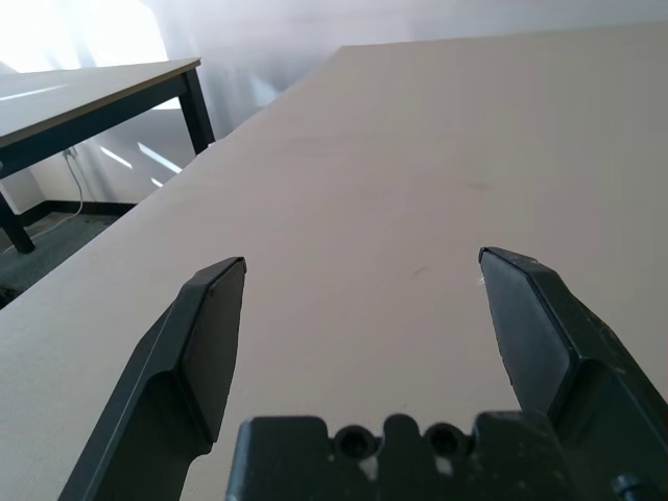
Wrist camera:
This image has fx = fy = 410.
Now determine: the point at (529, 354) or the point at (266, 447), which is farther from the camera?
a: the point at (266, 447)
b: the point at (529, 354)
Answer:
b
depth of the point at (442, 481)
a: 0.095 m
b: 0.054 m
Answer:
b
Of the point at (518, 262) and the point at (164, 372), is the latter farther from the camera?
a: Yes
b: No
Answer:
b
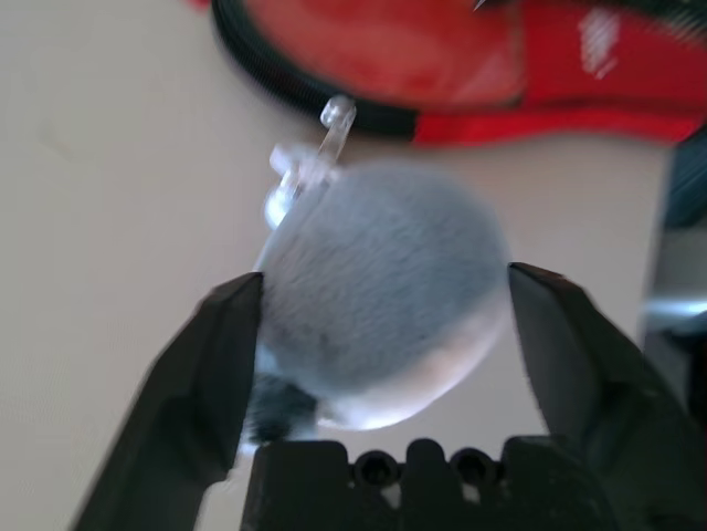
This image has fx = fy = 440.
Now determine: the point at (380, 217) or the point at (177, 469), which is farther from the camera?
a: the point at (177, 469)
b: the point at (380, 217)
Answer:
b
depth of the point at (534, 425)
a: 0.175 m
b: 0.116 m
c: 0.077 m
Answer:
a
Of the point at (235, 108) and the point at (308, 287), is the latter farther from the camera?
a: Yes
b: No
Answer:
b
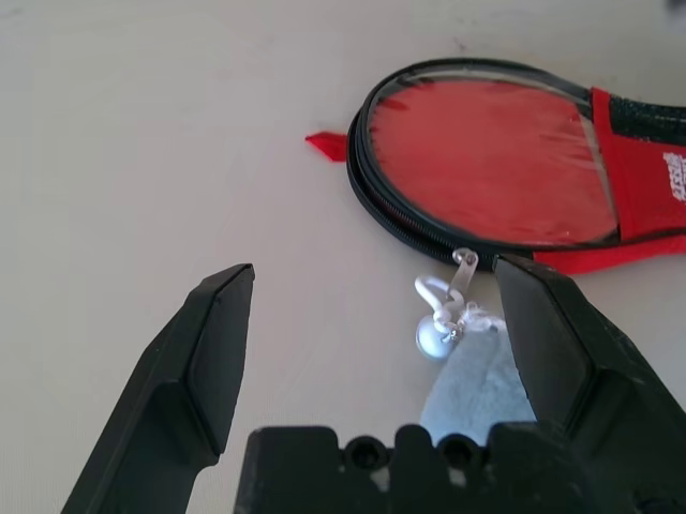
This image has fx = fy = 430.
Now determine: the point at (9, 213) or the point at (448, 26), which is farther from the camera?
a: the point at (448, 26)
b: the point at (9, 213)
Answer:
a
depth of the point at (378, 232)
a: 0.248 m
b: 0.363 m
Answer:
a
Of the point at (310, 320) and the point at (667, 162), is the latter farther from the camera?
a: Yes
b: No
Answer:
a
